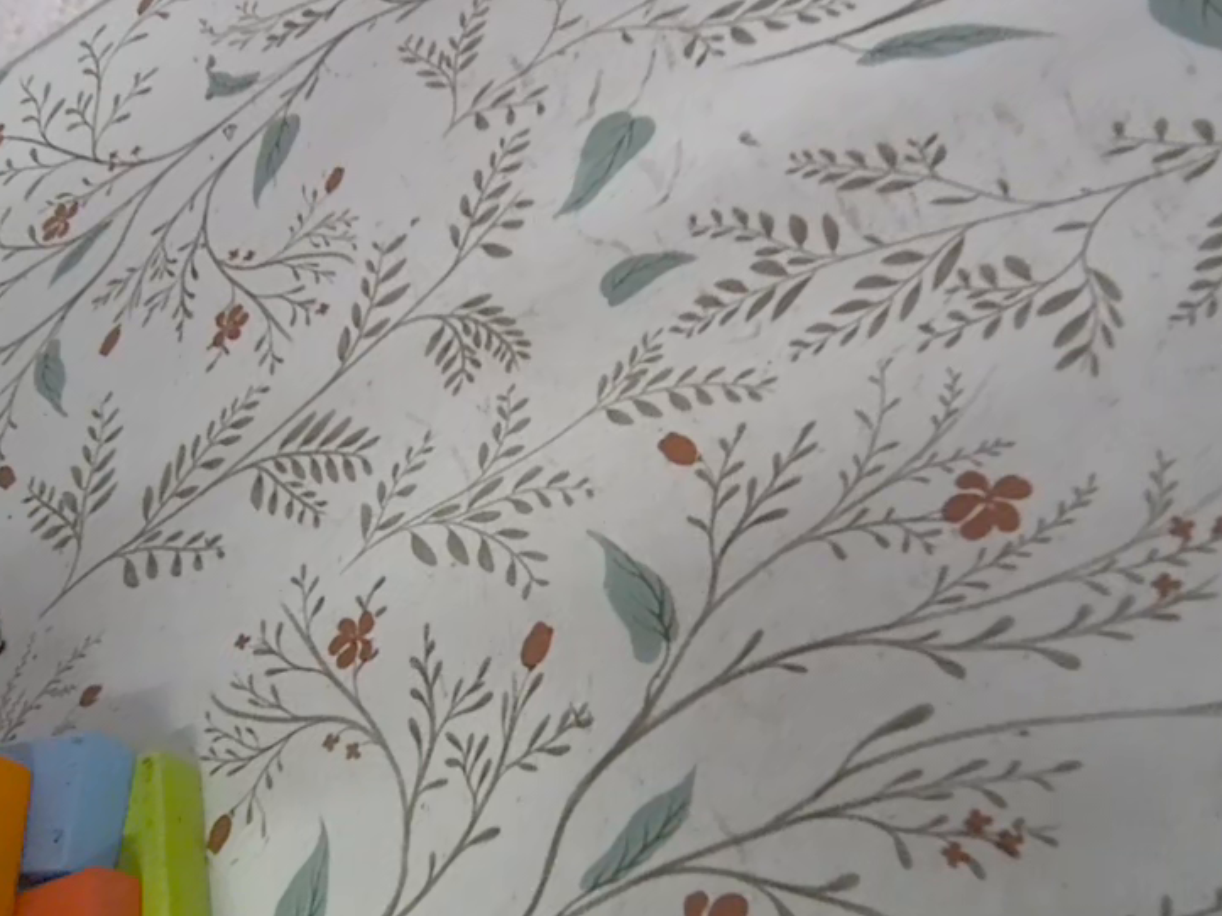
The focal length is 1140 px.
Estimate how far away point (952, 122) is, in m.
0.25
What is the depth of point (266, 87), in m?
0.37
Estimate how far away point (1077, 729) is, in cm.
19.1
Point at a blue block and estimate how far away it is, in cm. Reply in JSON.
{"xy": [83, 766], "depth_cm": 24.6}
